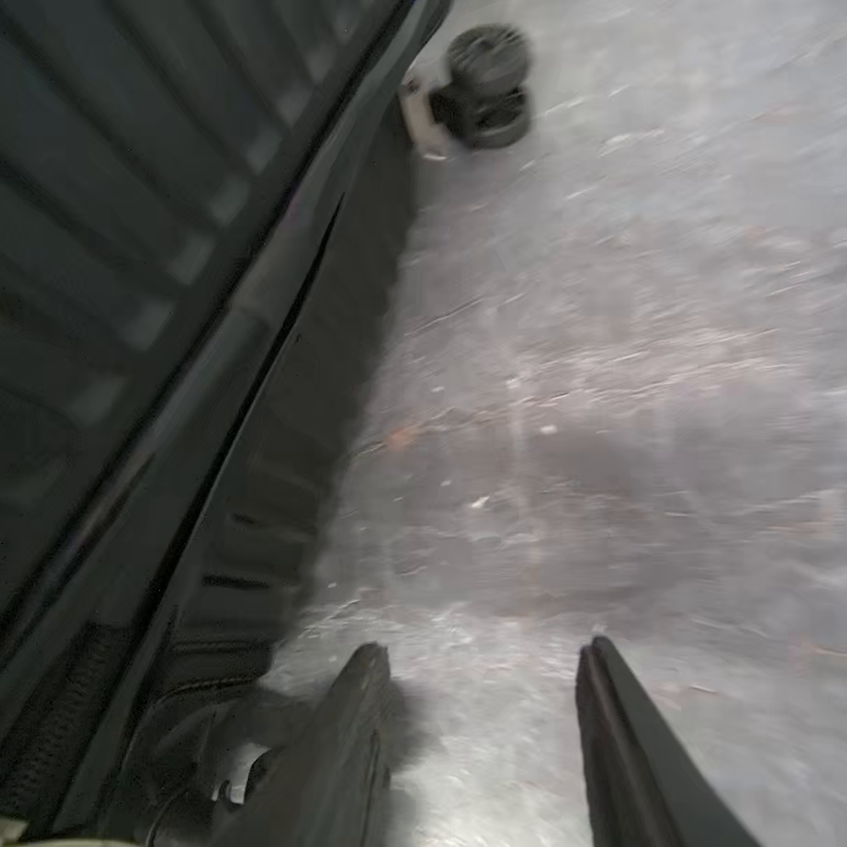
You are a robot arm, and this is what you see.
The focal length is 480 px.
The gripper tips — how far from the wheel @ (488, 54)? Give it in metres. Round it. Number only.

0.32

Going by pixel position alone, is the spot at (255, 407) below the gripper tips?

no

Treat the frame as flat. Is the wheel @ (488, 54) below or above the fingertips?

above

